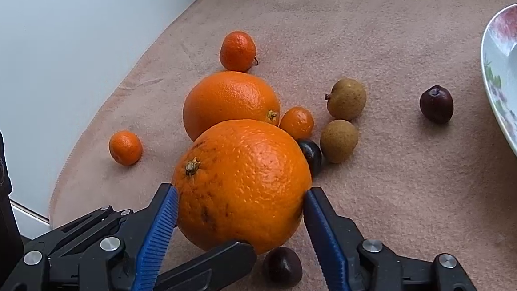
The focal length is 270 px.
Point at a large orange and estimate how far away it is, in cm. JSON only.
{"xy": [243, 185], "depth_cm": 10.9}
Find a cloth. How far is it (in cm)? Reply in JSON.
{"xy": [391, 28], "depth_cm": 21.1}
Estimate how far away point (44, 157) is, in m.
0.322
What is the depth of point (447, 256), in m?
0.061
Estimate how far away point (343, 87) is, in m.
0.175
